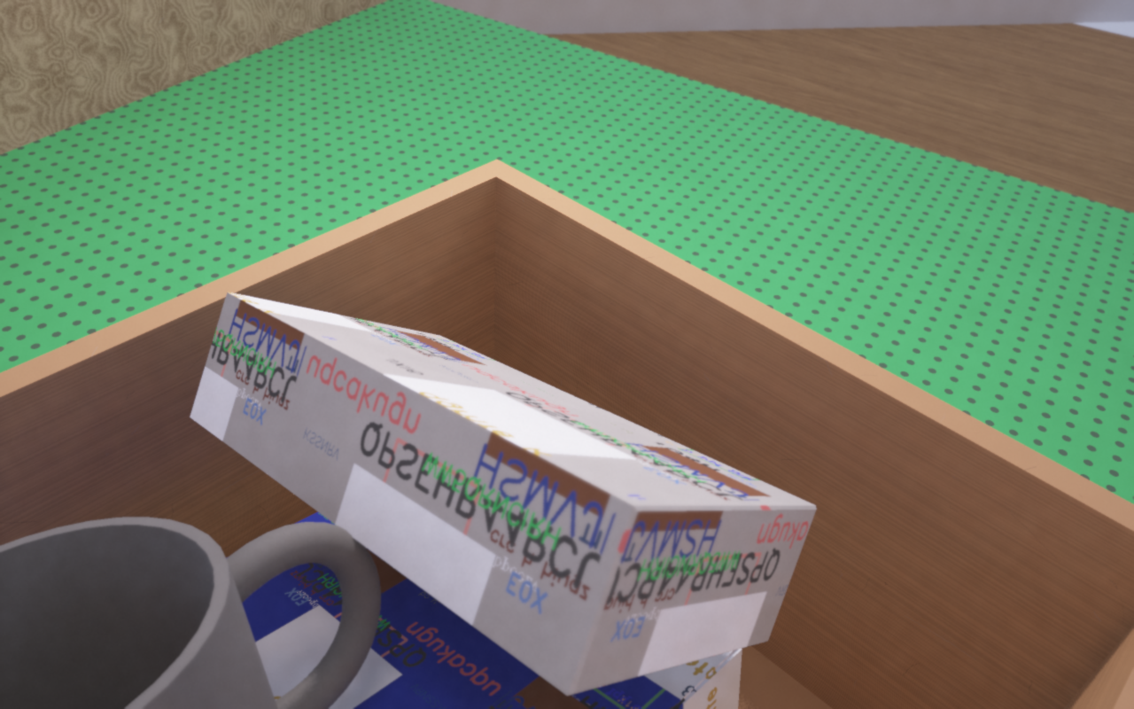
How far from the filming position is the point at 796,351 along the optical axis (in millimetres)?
314

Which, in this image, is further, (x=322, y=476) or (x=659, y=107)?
(x=659, y=107)

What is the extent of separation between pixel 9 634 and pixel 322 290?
166 millimetres

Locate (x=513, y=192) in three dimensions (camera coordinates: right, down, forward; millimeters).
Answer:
(-23, -69, 383)

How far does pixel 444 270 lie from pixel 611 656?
0.236m

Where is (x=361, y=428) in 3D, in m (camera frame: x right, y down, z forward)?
(-0.052, 0.019, 0.229)

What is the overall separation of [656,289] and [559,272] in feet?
0.178

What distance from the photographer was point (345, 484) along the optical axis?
23.0 centimetres

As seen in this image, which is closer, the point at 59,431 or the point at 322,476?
the point at 322,476

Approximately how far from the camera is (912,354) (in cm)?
58.4

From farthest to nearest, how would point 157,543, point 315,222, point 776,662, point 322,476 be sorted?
point 315,222 > point 776,662 > point 322,476 > point 157,543

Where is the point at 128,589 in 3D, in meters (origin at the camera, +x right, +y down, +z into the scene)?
(-0.105, 0.056, 0.215)

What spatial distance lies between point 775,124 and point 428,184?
33.5 centimetres

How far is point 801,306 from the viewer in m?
0.617

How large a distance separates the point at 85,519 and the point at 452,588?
181 mm

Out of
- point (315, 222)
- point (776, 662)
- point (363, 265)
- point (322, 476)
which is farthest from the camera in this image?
point (315, 222)

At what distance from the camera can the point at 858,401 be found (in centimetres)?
30.4

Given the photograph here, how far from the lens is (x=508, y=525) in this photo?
0.195 meters

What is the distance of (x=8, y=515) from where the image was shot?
0.290m

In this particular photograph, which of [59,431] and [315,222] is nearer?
[59,431]

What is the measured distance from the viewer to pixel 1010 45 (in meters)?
3.609

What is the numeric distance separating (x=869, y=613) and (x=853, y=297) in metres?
0.326

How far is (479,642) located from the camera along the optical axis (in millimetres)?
281
